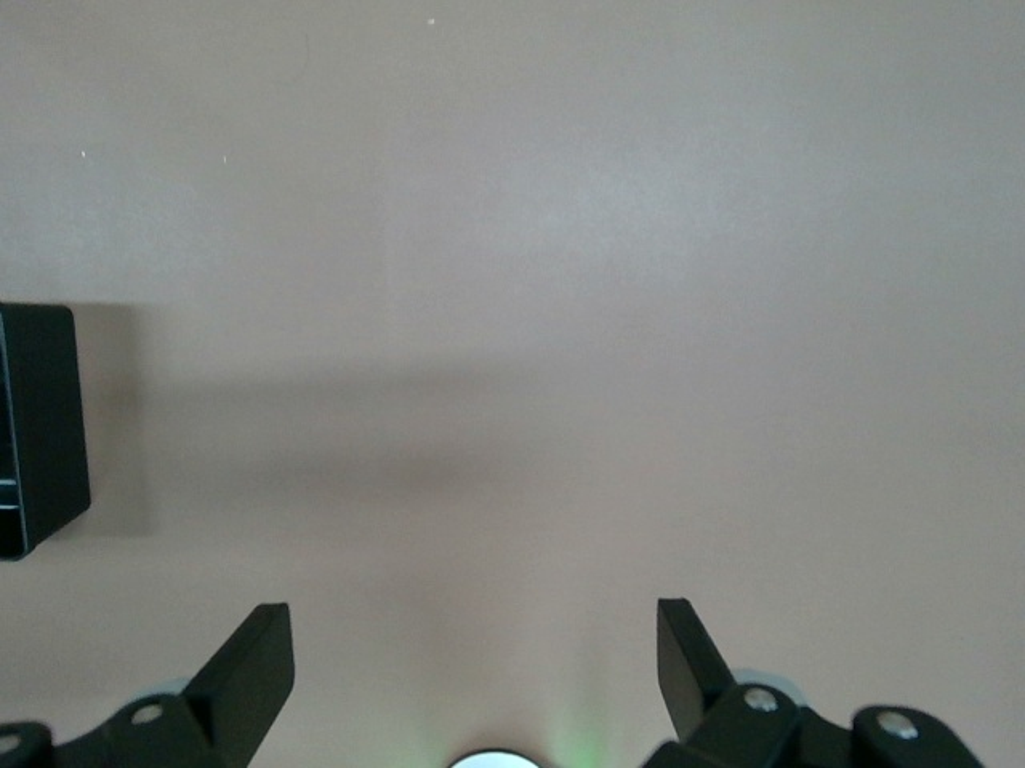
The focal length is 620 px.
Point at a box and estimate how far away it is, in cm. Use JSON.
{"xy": [40, 424], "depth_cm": 58.0}
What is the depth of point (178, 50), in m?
0.59
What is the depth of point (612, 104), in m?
0.59
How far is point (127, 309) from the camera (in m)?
0.64
